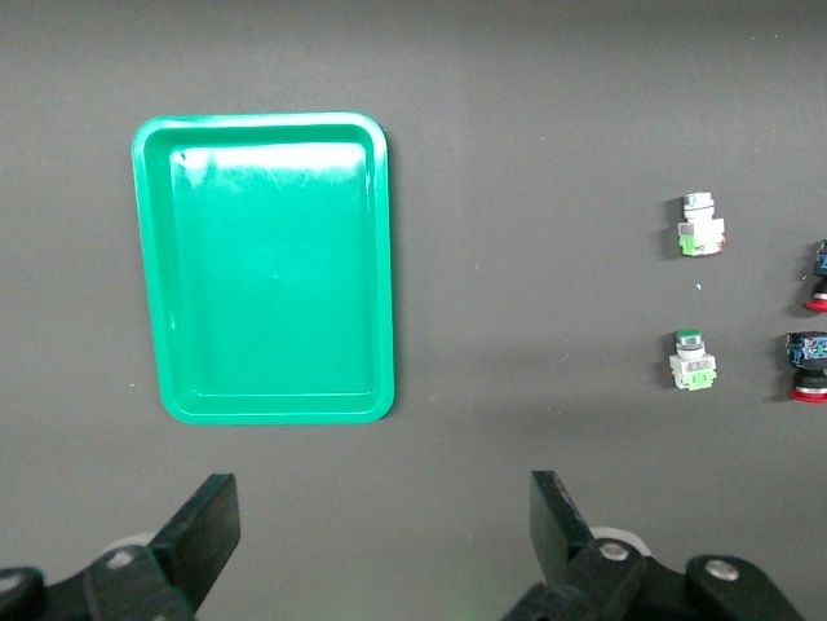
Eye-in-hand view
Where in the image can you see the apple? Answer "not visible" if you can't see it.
not visible
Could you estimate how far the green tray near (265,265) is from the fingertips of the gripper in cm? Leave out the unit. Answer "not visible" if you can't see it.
44.1
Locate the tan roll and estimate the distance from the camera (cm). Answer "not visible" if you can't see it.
not visible
